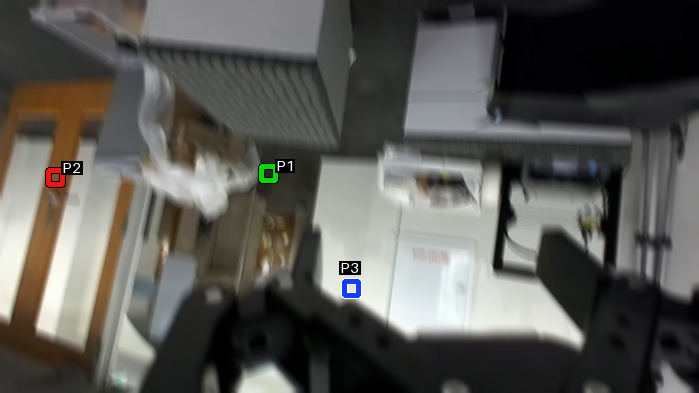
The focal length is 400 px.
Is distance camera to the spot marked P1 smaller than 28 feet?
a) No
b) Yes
b) Yes
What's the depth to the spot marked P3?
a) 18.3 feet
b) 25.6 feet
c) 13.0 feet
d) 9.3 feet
c) 13.0 feet
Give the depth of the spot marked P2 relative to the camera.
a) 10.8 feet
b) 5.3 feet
a) 10.8 feet
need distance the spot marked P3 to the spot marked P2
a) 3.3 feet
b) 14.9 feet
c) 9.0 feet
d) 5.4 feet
c) 9.0 feet
